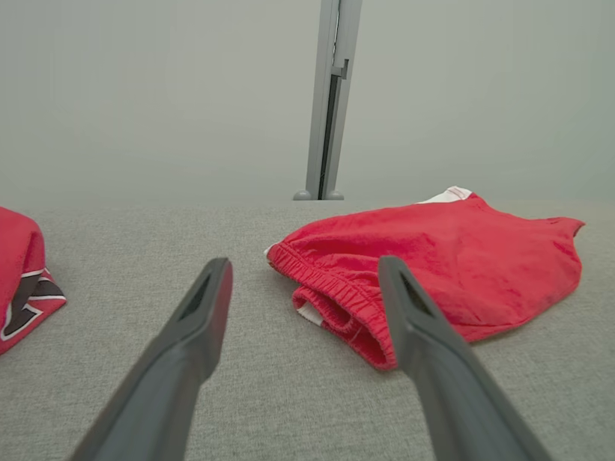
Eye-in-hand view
Measured in 3D, the distance from the point at (133,336) to the point at (70,28) is 22.6 in.
Looking through the camera, the point at (289,441) is about 7.1 in away.
Straight-line distance, the point at (267,78) to the point at (410,237): 19.5 in.
Out of the point at (133,336) and the point at (267,78), closest to the camera is the point at (133,336).
Measured from the camera, the point at (410,237) is 11.2 in away.
